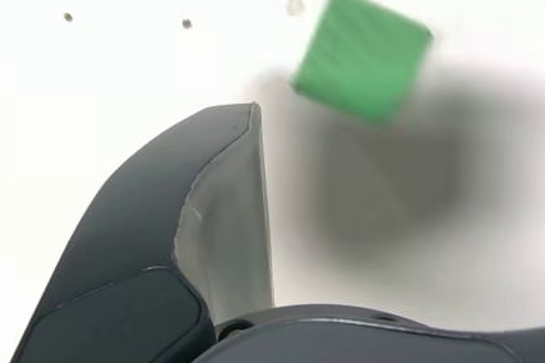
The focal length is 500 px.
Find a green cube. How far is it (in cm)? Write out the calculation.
Location: (361, 56)
Opposite edges: (340, 110), (385, 8)
Size in pixels = √((385 - 340)² + (110 - 8)²) = 111 px
Actual size ≈ 4.1 cm
Distance from the camera = focal length · actual size / size in pixels = 500 · 4.1 / 111 = 18.5 cm
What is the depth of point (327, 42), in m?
0.185
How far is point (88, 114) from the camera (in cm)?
25.1
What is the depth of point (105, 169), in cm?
26.0
